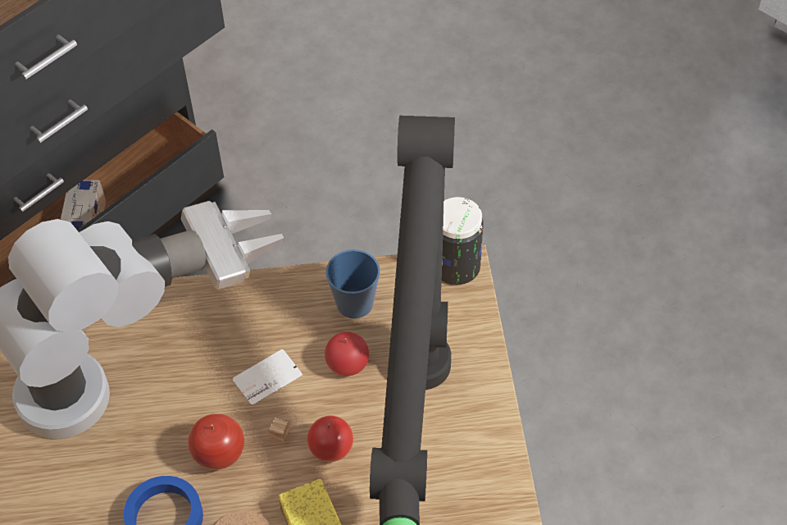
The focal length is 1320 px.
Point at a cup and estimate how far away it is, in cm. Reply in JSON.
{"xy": [353, 279], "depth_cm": 195.3}
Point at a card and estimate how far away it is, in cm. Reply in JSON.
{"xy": [267, 376], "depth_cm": 188.1}
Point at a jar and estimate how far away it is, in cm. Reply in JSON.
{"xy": [461, 240], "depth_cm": 188.2}
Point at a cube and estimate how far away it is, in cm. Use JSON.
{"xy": [279, 429], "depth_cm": 180.7}
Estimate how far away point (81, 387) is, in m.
1.818
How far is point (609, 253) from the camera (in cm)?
277.0
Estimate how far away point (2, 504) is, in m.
1.769
